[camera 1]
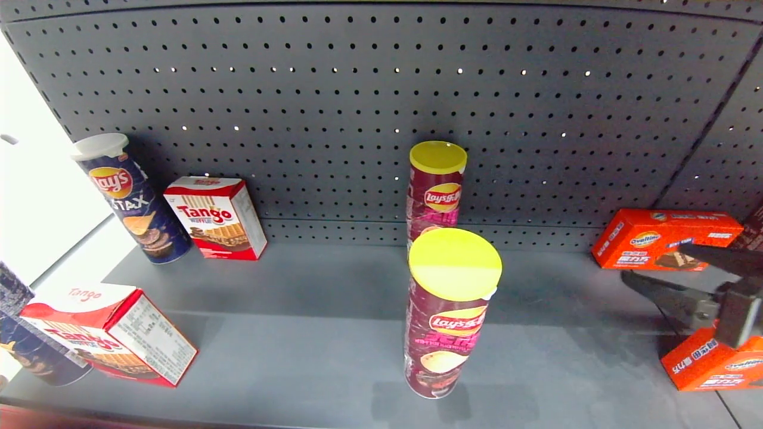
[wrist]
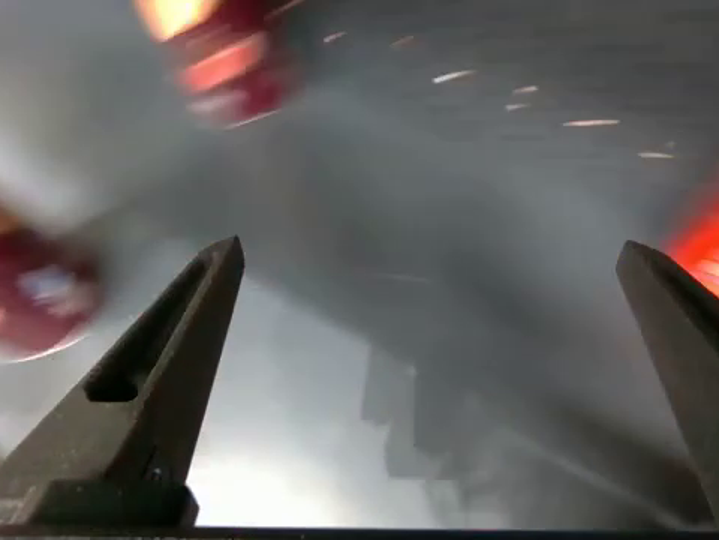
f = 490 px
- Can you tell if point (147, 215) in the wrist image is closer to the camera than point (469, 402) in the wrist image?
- no
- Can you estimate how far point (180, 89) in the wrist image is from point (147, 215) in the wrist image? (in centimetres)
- 11.0 centimeters
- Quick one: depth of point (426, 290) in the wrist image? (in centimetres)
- 29.6 centimeters
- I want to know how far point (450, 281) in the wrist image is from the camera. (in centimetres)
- 29.7 centimeters
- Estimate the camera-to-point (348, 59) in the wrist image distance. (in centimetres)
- 36.8 centimeters
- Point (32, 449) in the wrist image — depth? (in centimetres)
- 7.1 centimeters
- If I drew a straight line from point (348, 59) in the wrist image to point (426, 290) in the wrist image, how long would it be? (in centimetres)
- 19.1 centimeters
